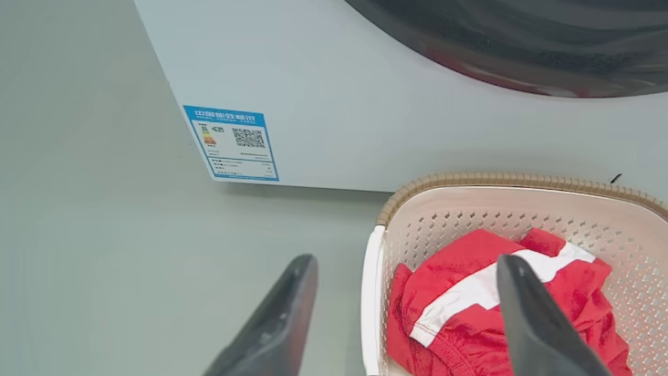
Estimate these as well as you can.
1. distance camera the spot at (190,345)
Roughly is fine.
17 inches.
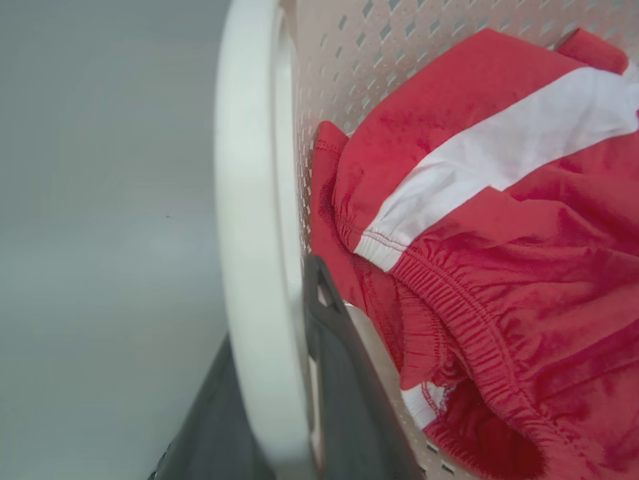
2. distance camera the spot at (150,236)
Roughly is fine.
13 inches.
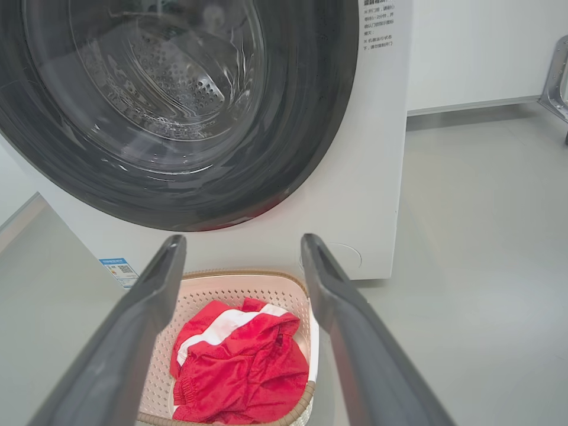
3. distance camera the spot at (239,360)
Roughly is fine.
16 inches.
